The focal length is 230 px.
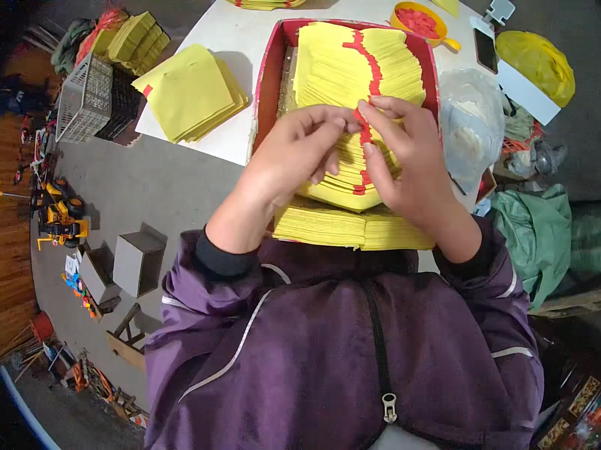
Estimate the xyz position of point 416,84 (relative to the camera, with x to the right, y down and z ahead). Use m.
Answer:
(0.165, -0.208, 0.259)

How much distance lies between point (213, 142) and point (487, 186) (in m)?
0.837

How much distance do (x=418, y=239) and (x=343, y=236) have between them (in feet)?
0.325

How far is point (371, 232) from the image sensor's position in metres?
0.279

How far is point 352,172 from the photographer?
11.02 inches

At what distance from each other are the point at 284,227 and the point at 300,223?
2.1cm

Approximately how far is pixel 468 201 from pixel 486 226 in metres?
0.190

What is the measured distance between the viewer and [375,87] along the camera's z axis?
0.865 ft

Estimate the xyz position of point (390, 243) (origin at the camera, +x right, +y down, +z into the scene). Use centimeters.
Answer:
(11.4, 2.4, 27.8)

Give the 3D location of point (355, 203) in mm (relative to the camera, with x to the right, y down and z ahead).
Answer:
(71, -28, 292)

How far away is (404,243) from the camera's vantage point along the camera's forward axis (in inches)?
10.83

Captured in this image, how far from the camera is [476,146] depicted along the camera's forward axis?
1.142 ft

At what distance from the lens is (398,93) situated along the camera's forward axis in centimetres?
26.0

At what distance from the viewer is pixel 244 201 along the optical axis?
20.3cm

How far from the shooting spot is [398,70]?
261 mm

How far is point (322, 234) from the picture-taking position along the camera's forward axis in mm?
283
